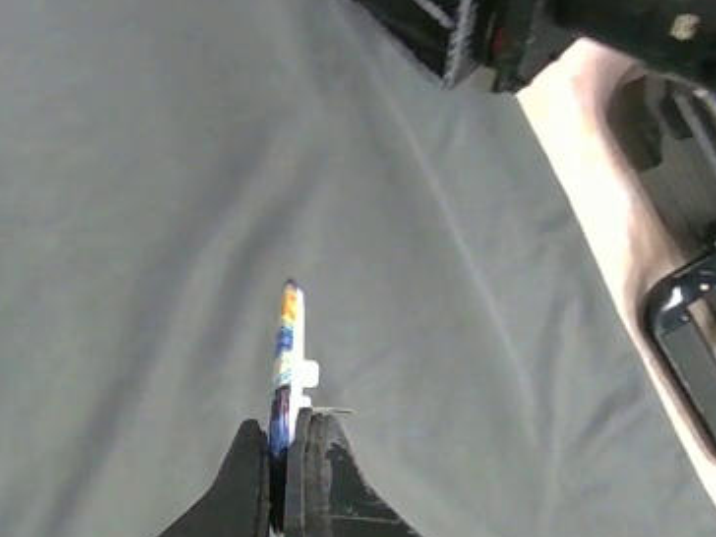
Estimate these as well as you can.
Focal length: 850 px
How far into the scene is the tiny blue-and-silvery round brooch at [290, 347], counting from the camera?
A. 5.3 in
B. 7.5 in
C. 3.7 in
A. 5.3 in
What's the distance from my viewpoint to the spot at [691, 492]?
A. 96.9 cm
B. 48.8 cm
B. 48.8 cm
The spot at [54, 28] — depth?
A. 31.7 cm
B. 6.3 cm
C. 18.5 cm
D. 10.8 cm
A. 31.7 cm
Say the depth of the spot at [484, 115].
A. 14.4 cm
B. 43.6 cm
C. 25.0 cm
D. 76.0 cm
B. 43.6 cm
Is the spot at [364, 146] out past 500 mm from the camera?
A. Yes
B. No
B. No
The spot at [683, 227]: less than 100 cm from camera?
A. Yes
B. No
A. Yes
